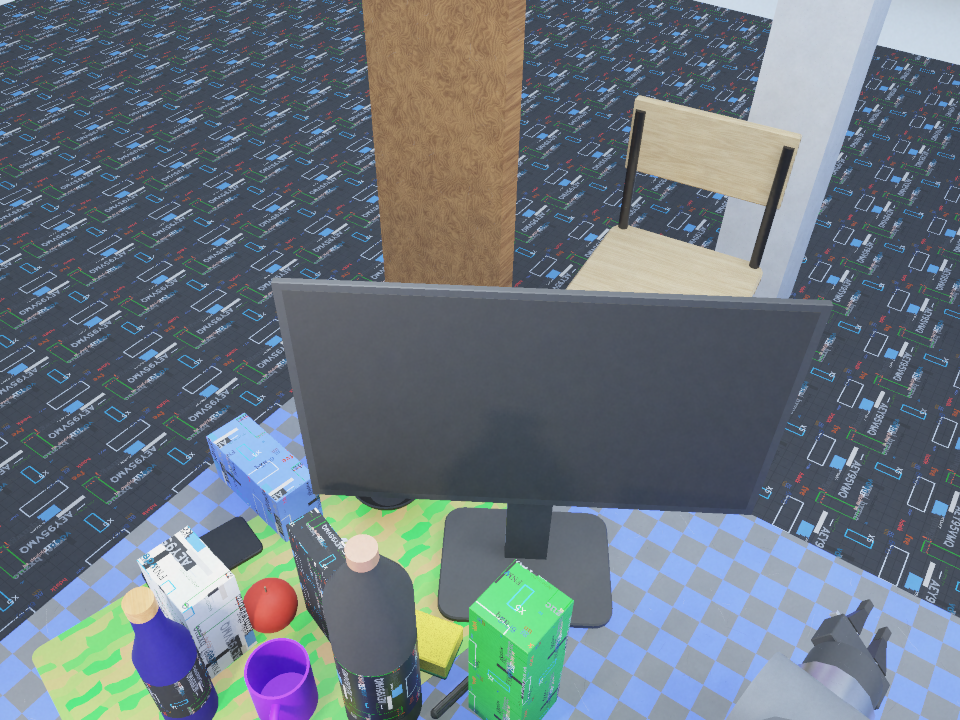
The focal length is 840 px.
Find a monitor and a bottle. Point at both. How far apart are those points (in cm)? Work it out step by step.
Monitor: at (541, 412), depth ≈ 89.1 cm
Bottle: at (168, 660), depth ≈ 84.3 cm
Offset in the image plane ≈ 45.1 cm
Depth offset = 89.1 - 84.3 = 4.8 cm
Distance = sqrt(offset in the image plane^2 + depth offset^2) = sqrt(45.1^2 + 4.8^2) = 45.4 cm
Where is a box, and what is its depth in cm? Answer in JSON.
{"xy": [517, 646], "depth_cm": 78.8}
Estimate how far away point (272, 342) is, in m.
2.715
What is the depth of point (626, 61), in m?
4.290
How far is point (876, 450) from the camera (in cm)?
241.5
